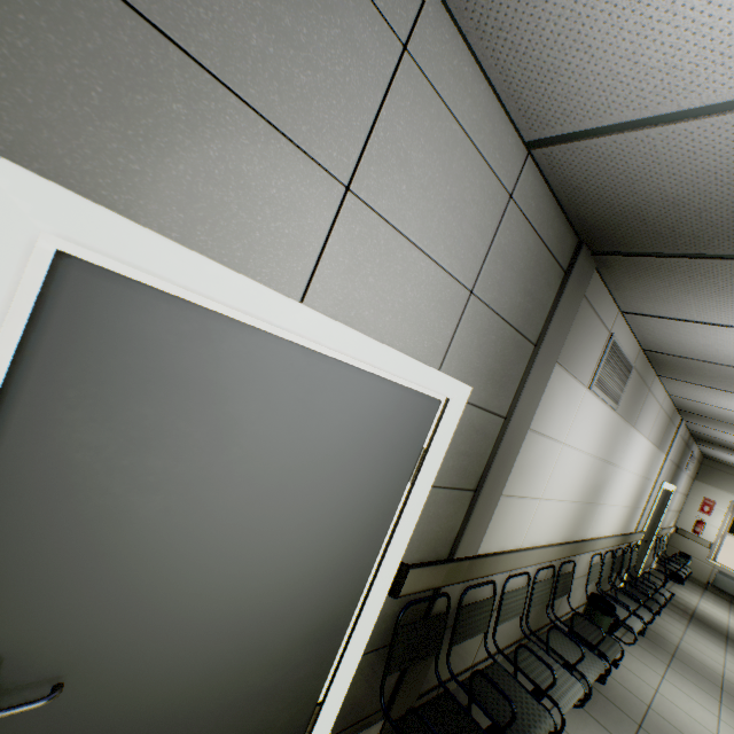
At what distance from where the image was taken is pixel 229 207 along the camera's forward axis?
982mm

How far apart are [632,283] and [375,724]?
3.26 metres

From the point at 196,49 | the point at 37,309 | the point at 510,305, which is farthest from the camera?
the point at 510,305

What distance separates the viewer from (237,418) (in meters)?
1.14

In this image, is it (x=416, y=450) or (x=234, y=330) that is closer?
(x=234, y=330)

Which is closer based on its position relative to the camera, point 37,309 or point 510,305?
point 37,309

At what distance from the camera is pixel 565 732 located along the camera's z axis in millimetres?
2906

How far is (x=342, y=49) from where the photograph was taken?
106cm

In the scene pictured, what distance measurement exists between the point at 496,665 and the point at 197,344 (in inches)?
119

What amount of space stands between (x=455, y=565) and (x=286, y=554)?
4.35ft

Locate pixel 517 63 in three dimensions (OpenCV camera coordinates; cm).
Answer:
(54, -108, 131)

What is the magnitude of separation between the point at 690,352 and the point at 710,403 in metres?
2.06

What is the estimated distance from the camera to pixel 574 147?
157 cm

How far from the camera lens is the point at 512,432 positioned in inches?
91.4

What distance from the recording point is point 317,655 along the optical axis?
1701mm

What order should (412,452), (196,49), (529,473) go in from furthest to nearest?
(529,473), (412,452), (196,49)

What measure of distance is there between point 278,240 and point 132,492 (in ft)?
2.68

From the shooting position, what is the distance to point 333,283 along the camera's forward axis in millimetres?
1247

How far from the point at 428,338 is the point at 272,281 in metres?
0.78

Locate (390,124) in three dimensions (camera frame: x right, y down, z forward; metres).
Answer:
(0.08, -0.81, 1.22)

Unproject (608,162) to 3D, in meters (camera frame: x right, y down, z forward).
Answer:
(1.04, -0.88, 1.57)

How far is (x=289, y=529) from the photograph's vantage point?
1393mm

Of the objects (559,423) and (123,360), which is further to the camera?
(559,423)
